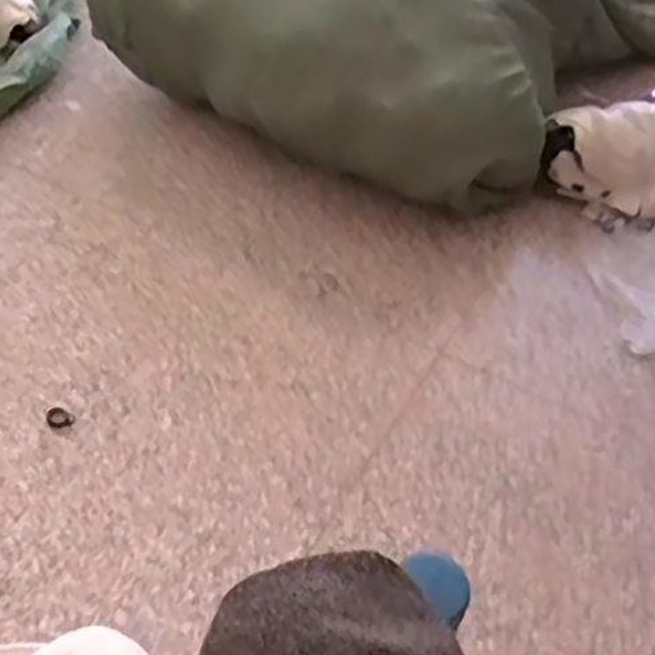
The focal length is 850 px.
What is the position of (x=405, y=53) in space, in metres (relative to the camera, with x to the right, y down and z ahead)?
(0.100, -0.354, 1.119)

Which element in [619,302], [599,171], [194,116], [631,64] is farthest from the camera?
[631,64]

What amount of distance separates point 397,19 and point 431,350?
0.430 m

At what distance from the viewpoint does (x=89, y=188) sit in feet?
4.363

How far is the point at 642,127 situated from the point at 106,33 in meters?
0.847

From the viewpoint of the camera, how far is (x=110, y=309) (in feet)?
3.837

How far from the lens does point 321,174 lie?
1.363 meters

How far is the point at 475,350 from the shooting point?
1.142m

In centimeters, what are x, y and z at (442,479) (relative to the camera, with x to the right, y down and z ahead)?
(13.5, 18.0, 100.6)

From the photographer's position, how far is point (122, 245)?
125.2cm

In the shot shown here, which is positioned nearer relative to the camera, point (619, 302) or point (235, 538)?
point (235, 538)

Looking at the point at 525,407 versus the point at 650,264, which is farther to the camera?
the point at 650,264

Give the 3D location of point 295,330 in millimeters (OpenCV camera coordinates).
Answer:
(-44, 5, 1152)

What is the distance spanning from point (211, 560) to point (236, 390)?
23.3 centimetres

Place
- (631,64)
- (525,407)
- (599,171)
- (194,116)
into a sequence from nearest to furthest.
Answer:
(525,407)
(599,171)
(194,116)
(631,64)

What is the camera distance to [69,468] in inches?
39.12

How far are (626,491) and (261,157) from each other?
762mm

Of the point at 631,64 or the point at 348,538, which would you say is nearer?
the point at 348,538

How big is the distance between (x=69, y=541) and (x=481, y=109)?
29.61 inches

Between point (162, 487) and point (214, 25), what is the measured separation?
2.220 feet

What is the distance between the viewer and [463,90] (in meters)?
1.113

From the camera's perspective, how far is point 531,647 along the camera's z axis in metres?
0.877

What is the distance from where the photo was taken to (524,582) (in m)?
0.927
